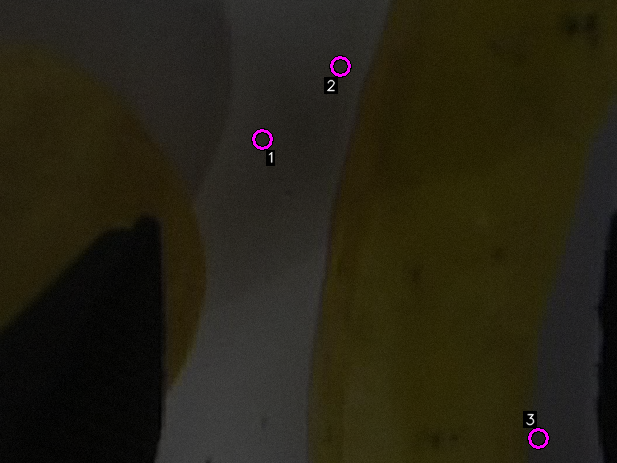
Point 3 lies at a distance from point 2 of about 3.0 inches.
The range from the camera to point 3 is 8.2 inches.
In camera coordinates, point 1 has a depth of 7.5 inches.
